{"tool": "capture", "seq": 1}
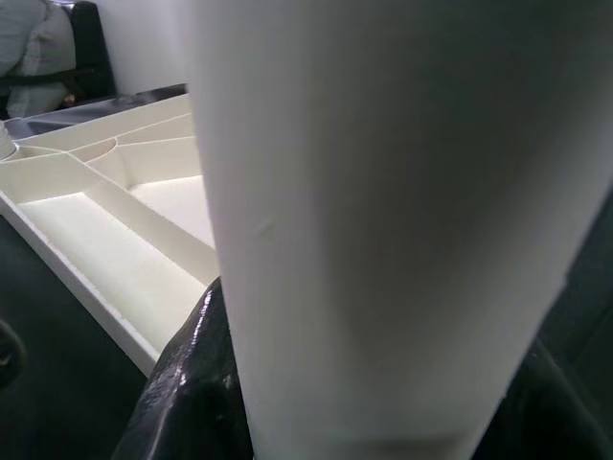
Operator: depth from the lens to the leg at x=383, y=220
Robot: It's roughly 5.1cm from the lens.
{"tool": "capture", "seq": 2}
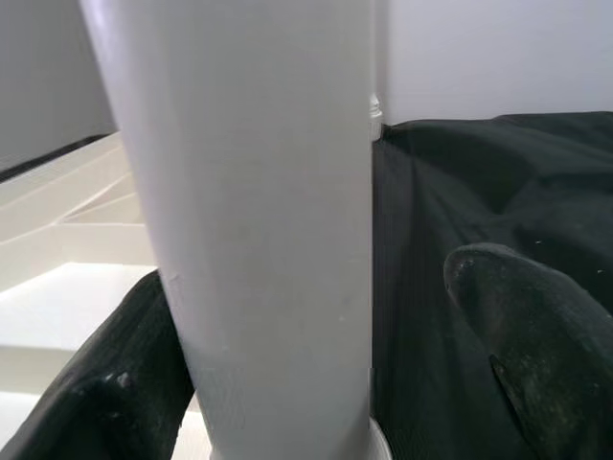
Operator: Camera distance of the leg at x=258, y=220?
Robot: About 5.6cm.
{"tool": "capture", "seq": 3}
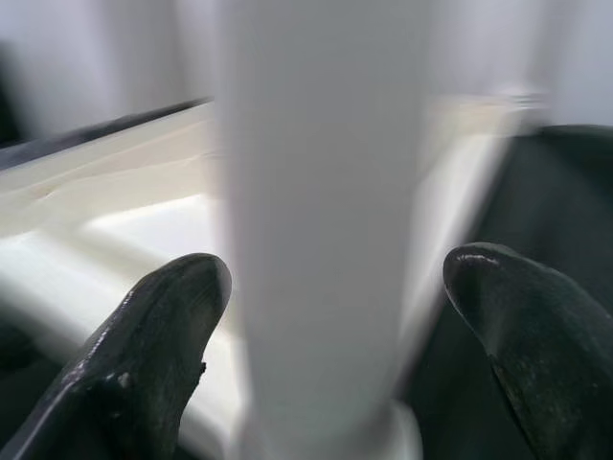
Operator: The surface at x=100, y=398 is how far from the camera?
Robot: That's 5.6cm.
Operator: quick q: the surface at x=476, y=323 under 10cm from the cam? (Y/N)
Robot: Y
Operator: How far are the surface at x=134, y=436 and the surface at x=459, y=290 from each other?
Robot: Looks like 7.2cm.
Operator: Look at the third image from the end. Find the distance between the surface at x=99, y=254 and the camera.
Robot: The depth is 20.6cm.
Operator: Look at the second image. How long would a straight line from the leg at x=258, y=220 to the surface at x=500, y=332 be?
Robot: approx 5.2cm
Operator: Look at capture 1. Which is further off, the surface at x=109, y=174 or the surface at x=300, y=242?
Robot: The surface at x=109, y=174 is further.
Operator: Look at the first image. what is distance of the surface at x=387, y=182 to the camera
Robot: 4.9cm or so.
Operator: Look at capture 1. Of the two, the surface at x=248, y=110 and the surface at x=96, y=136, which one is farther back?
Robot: The surface at x=96, y=136, I'd say.
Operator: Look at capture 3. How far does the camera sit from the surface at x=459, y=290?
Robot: Close to 9.1cm.
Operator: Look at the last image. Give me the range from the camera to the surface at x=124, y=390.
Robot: The depth is 5.8cm.
